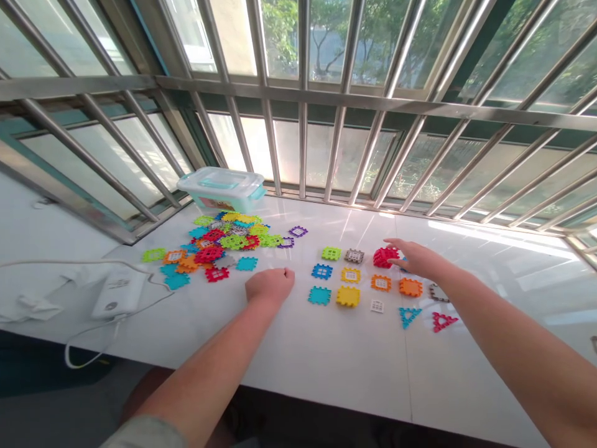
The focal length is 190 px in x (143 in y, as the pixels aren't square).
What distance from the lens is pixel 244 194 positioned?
647 millimetres

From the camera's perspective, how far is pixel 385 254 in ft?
1.65

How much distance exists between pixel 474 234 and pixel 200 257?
0.97 m

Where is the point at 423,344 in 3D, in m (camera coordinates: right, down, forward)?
(0.269, 0.343, 0.377)

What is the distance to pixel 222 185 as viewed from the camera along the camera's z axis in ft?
2.18

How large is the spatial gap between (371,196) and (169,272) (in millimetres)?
741

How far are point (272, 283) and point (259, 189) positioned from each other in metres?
0.41

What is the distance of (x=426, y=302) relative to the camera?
44.1 cm

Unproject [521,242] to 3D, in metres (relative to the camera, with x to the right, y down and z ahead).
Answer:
(0.854, 0.095, 0.638)

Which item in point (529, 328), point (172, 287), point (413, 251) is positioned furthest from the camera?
point (172, 287)

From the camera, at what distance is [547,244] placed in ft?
1.98

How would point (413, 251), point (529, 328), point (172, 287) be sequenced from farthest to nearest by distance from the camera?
point (172, 287) > point (413, 251) > point (529, 328)

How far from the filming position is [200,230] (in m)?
0.65

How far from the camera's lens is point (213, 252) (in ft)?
1.85

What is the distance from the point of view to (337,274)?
512 millimetres

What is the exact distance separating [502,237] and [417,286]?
0.54 metres

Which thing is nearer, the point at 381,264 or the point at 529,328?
the point at 529,328

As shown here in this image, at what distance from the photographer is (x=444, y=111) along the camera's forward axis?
0.41 metres

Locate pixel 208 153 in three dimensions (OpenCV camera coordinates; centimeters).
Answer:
(-34.3, -36.0, 80.3)

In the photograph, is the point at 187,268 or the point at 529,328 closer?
the point at 529,328

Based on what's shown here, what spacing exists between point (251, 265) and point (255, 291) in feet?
0.41

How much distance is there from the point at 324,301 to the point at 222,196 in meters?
0.53
